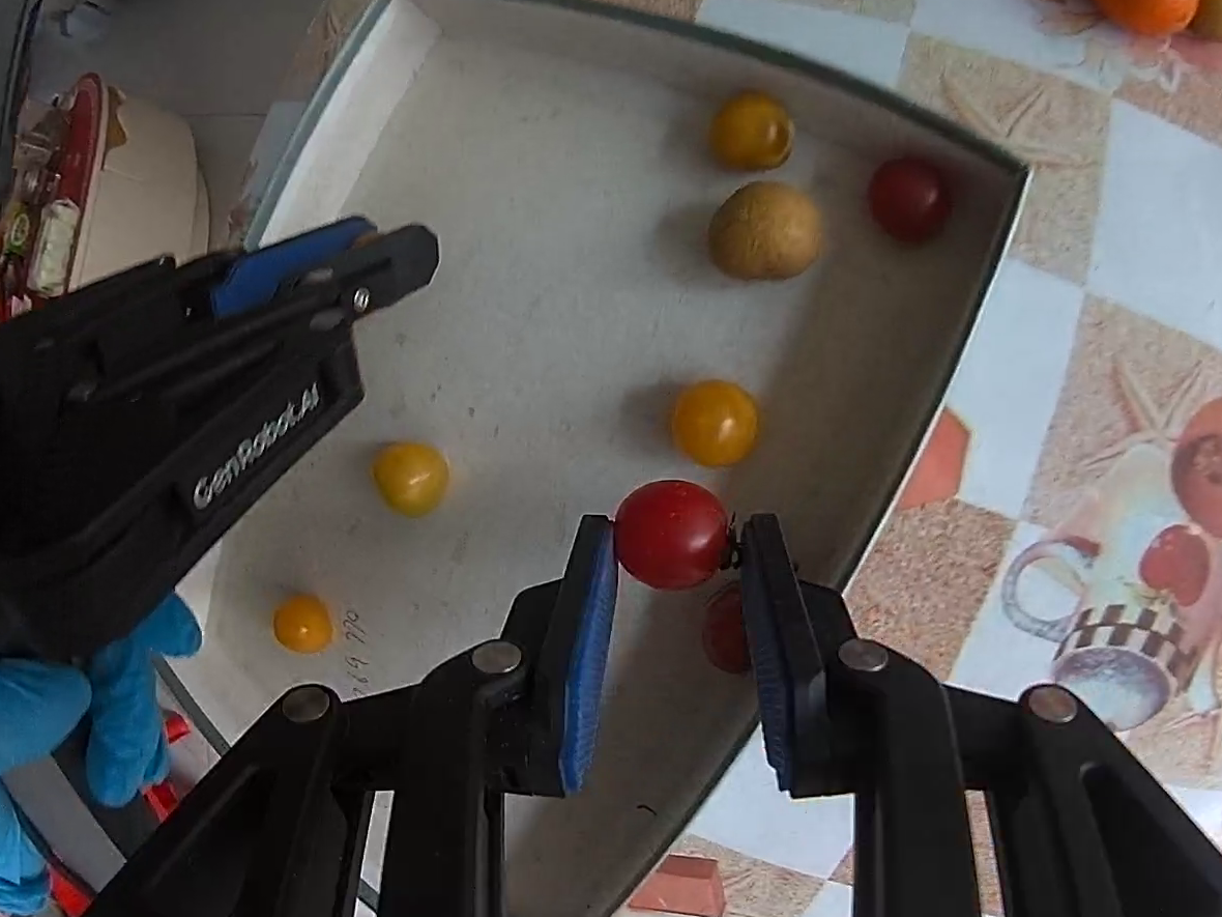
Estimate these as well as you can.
Is the brownish fruit near (x=768, y=228) under 40 mm wide?
yes
i need to know: does the white shallow box near (x=544, y=130) go farther from the camera or closer to the camera when it's moved to the red cherry tomato near (x=670, y=522)?
closer
From what you can see on screen, is the red cherry tomato near (x=670, y=522) up or down from the white shallow box near (x=544, y=130)?
down
The brownish fruit near (x=768, y=228): which way does the white shallow box near (x=544, y=130) have to move to get there, right or left?
right
To drag the red cherry tomato near (x=670, y=522) across to the brownish fruit near (x=768, y=228), does it go up or down in the image?
up
